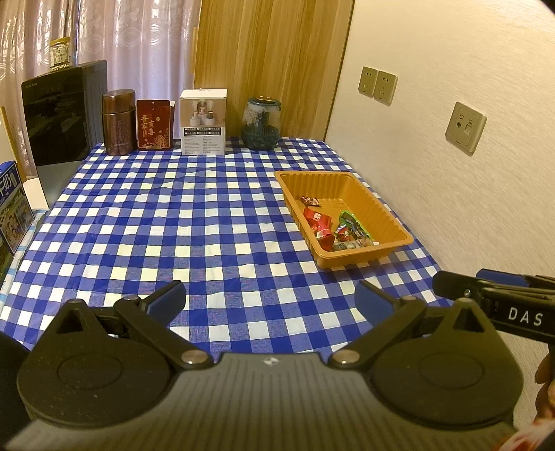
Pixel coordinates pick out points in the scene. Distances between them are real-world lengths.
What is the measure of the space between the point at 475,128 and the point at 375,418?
0.553 meters

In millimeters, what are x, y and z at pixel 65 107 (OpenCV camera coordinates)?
(-765, -421, 674)

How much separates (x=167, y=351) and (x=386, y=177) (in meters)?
0.719

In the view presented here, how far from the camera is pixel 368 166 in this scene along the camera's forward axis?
2.430 feet

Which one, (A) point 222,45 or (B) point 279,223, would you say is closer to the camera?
(B) point 279,223

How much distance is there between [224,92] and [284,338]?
2.176ft

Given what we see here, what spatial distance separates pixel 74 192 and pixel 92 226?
0.565 feet

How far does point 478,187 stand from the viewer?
38.2 cm

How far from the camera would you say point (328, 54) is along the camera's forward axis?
0.764 m

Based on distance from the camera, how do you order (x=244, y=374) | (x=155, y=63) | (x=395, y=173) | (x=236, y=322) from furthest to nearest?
(x=155, y=63) > (x=395, y=173) > (x=236, y=322) > (x=244, y=374)

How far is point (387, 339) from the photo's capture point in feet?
0.215

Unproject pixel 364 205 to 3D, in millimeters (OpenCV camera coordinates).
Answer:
(222, -33, 576)

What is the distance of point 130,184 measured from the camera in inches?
23.01

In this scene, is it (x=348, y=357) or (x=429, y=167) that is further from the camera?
(x=429, y=167)

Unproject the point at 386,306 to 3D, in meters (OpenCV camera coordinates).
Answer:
(0.052, 0.038, 0.100)

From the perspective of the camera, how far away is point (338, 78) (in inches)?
32.75

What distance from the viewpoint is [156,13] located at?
1070 millimetres

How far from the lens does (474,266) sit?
0.395 m

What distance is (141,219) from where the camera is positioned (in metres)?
0.494

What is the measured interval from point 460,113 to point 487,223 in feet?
0.760

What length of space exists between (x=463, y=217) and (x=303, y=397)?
54.8 centimetres

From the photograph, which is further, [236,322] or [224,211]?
[224,211]

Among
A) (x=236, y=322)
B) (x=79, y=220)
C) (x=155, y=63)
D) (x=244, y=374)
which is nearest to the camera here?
(x=244, y=374)
